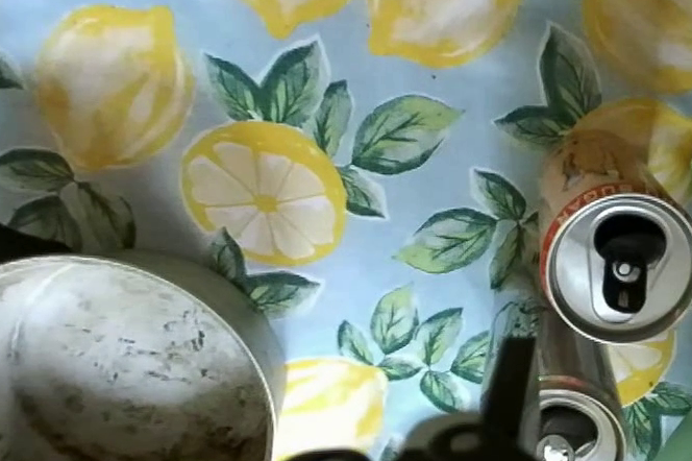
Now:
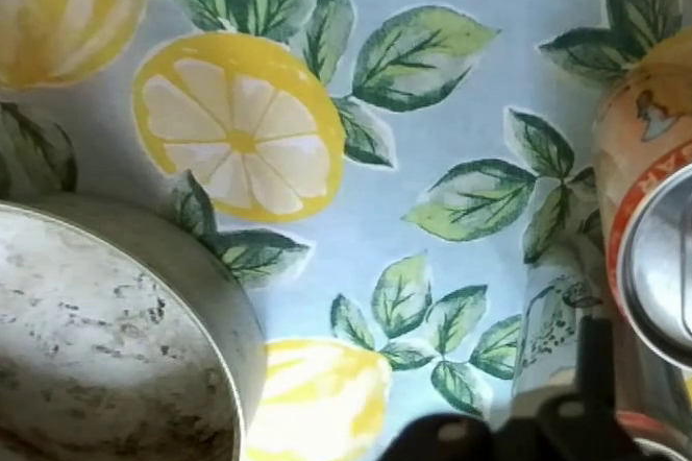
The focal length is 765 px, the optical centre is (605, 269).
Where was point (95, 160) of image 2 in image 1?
[150, 222]
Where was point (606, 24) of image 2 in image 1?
[544, 102]
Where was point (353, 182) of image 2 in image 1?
[354, 230]
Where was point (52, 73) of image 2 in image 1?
[118, 158]
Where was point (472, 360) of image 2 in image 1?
[453, 369]
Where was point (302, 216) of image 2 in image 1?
[314, 259]
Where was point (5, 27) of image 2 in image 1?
[83, 125]
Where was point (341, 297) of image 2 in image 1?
[345, 323]
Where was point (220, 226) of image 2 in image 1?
[249, 270]
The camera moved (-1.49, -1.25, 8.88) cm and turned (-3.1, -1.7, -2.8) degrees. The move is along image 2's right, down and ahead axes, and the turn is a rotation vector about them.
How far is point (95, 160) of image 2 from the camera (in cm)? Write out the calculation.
In image 1: (150, 222)
Lens distortion: small
Without the rotation = (150, 222) rotated by (3.1, 1.7, 2.8) degrees = (182, 160)
Disparity in x = 182 − 95 = 87 px
Pixels from centre = 182 − 605 = -423 px
Depth = (focal length × move right − pixels from centre × move ahead) / disparity = (765 × (-1.49) − (-423) × 8.88) / 87 = (-1139.85 − (-3756.24)) / 87 = 2616.39 / 87 = 30.1 cm
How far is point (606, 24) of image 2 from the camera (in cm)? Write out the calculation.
In image 1: (544, 102)
Lens distortion: small
Without the rotation = (544, 102) rotated by (3.1, 1.7, 2.8) degrees = (575, 56)
Disparity in y = 56 − 24 = 32 px
Pixels from centre = 56 − 269 = -213 px
Depth = (focal length × move down − pixels from centre × move ahead) / disparity = (765 × (-1.25) − (-213) × 8.88) / 32 = (-956.25 − (-1891.44)) / 32 = 935.19 / 32 = 29.2 cm
